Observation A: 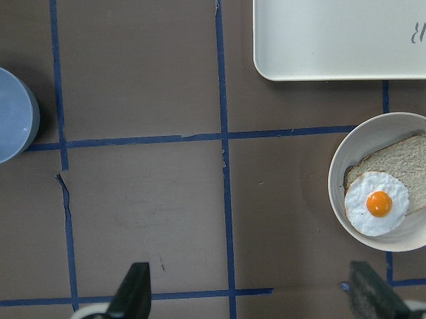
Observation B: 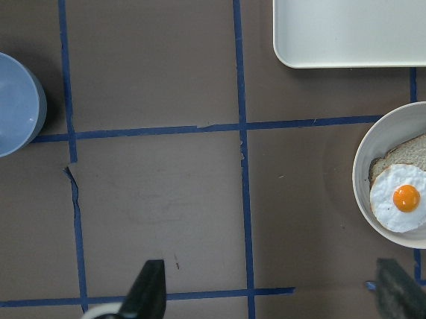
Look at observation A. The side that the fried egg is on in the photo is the right.
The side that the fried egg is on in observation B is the right.
